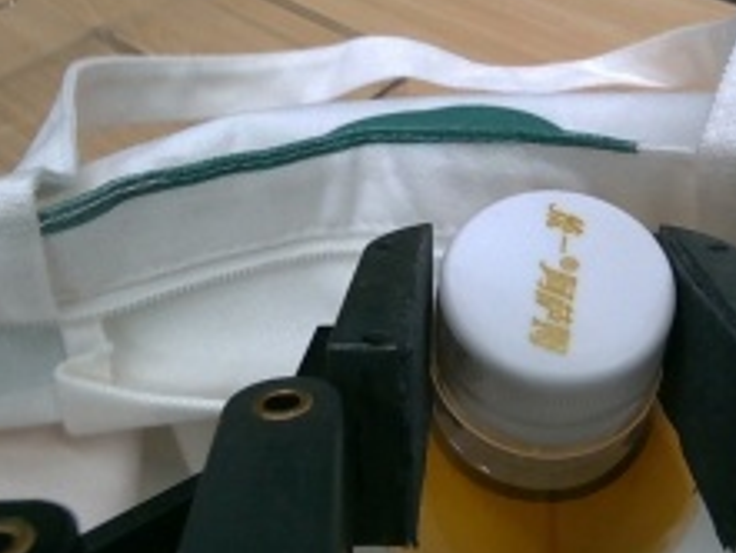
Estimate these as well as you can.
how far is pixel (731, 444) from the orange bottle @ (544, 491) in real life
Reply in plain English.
The distance from the orange bottle @ (544, 491) to pixel (731, 444) is 2.7 centimeters.

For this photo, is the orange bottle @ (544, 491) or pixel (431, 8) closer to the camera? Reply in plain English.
Between the orange bottle @ (544, 491) and pixel (431, 8), the one closer to the camera is the orange bottle @ (544, 491).

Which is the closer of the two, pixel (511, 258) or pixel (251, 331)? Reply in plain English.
Of pixel (511, 258) and pixel (251, 331), the one in front from the camera's view is pixel (511, 258).

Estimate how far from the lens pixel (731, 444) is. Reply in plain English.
Measured from the camera, pixel (731, 444) is 7.3 centimeters away.

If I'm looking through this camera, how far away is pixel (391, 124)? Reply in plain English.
The camera's distance to pixel (391, 124) comes out to 16.6 centimeters.

